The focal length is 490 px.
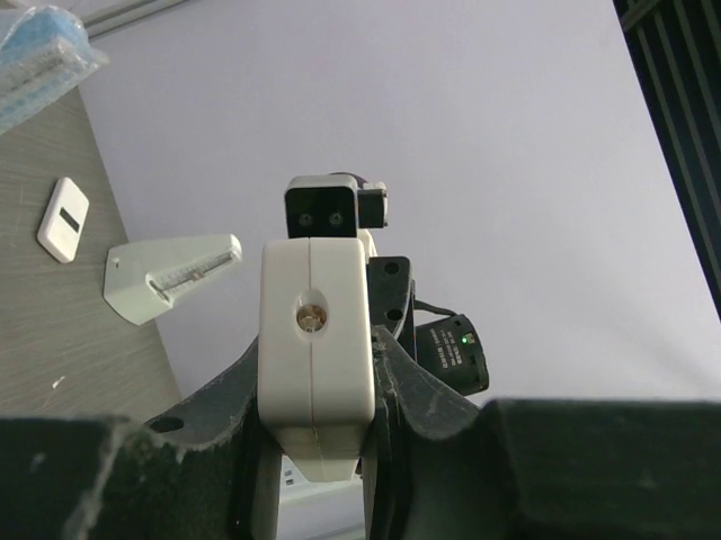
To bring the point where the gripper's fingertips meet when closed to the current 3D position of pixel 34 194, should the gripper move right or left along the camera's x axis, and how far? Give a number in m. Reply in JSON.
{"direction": "left", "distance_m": 0.415}

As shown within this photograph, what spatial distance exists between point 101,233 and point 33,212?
15.0 centimetres

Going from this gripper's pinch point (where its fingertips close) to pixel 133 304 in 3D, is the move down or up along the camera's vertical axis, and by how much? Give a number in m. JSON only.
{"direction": "down", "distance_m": 0.033}

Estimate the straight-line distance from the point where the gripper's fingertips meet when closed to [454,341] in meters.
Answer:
0.20

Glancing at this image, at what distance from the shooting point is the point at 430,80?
85.5 centimetres

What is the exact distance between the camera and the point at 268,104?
856 millimetres

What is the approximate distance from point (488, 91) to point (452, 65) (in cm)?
7.7

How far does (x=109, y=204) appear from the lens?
801 mm

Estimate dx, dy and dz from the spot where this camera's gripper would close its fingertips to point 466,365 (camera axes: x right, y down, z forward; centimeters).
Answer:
(8.0, 4.4, 17.7)

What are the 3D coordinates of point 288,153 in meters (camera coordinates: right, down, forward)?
(-0.128, -0.206, 0.858)

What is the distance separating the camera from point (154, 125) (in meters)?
0.86

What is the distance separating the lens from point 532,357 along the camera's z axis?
2.830 ft

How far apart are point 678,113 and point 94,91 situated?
2.58 metres

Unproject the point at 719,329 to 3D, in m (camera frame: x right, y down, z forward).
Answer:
(0.619, 0.102, 0.860)

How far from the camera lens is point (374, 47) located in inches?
33.62

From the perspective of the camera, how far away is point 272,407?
0.08 meters

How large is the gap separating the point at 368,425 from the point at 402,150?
807 millimetres

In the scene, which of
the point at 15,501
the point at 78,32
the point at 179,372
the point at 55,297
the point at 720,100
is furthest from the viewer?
the point at 720,100

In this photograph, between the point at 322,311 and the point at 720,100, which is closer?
the point at 322,311

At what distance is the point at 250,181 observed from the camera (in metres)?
0.86

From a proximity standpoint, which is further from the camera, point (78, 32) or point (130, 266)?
point (130, 266)

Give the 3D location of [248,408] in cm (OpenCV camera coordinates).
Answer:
(-1.9, 2.4, 8.1)

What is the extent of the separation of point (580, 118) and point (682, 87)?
75.66 inches

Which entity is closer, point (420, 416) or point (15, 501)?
point (15, 501)

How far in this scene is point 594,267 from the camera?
859mm

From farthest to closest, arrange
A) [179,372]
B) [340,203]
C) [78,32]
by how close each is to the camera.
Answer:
[179,372], [78,32], [340,203]

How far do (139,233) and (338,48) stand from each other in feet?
1.58
